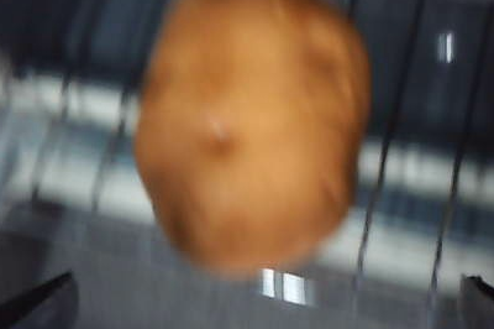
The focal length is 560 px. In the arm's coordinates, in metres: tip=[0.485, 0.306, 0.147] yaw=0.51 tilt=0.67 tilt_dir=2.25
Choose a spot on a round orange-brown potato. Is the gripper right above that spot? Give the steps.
Round orange-brown potato: at (257, 100)
Going straight down, the gripper lands at: (310, 313)
Error right in the picture: about -0.005 m
Error up in the picture: about 0.044 m
Picture right, in the arm's axes = (cos(yaw), sin(yaw)) = (cos(0.51), sin(0.51)) = (0.873, 0.488)
Picture up, in the arm's axes = (-sin(yaw), cos(yaw)) = (-0.488, 0.873)
Move = error right * picture right + error up * picture up = -0.005 * (0.873, 0.488) + 0.044 * (-0.488, 0.873) = (-0.026, 0.036) m
New position = tip + move = (0.485, 0.306) + (-0.026, 0.036) = (0.459, 0.342) m
Distance to move = sqrt((-0.026)^2 + 0.036^2) = 0.044 m
Lined up (within 0.02 m)? 0.044 >= 0.02, so no
